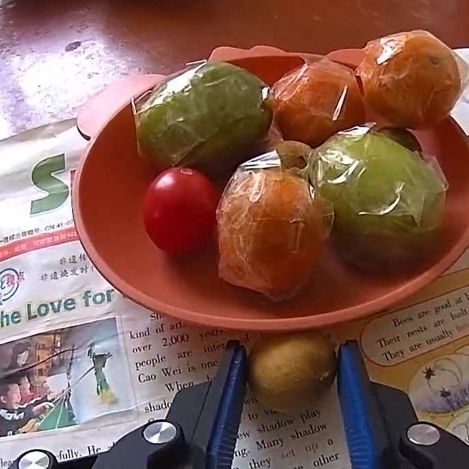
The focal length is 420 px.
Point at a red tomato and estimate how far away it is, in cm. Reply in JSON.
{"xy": [181, 197], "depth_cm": 13.4}
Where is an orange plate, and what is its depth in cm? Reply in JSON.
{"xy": [185, 289], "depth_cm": 13.8}
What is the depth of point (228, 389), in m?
0.10
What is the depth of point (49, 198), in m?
0.16
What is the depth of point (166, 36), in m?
0.24
